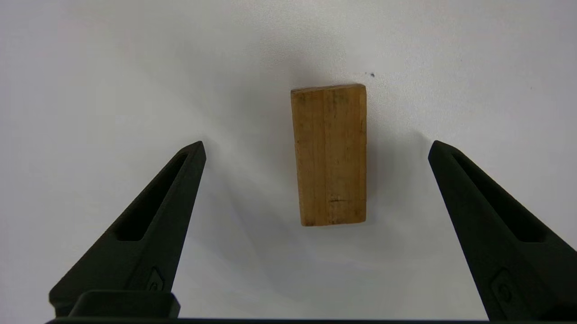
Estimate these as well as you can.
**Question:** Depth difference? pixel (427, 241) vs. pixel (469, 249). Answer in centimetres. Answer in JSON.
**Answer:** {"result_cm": 6.3}

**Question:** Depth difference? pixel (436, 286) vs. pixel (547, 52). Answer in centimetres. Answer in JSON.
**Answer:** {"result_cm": 3.3}

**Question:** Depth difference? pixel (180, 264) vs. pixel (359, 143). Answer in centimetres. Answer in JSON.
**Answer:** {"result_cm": 3.3}

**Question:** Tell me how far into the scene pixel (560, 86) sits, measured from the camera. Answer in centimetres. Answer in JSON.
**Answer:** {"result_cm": 13.7}

